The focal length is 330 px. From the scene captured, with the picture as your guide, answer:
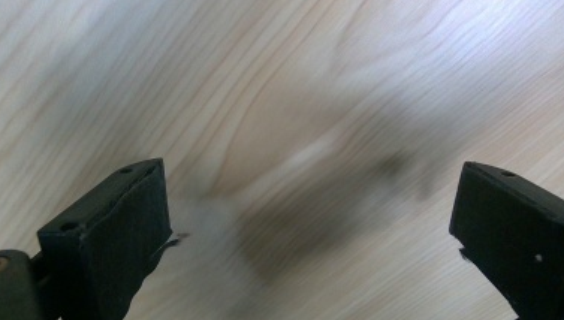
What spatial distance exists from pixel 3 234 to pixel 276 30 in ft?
0.389

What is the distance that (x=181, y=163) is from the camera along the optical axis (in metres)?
0.110

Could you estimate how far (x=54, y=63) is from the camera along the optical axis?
9.8 cm

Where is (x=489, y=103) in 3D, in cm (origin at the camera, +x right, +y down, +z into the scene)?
(7.1, -1.9, 11.0)

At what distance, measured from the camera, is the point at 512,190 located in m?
0.074

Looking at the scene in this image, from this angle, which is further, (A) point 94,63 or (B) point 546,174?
(B) point 546,174

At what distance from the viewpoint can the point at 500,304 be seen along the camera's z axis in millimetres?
139

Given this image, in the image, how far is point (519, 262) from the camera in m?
0.072

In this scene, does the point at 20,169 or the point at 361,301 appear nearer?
the point at 20,169

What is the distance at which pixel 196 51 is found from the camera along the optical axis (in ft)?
0.327

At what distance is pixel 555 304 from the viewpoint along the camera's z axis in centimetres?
6.3

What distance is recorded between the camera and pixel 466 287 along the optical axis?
135 millimetres

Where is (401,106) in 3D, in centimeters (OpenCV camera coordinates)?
(4.0, -1.8, 10.9)

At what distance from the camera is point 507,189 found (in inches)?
2.95

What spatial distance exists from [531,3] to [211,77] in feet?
0.335

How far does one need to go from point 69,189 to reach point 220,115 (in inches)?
2.31

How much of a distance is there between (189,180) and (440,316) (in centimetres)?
12.0

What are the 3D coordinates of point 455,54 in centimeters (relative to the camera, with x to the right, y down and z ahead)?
(5.6, -3.4, 10.5)

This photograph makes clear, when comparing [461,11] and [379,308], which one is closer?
[461,11]

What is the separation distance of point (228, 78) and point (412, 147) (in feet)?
0.219

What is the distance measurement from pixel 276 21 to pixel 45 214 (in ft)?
0.337
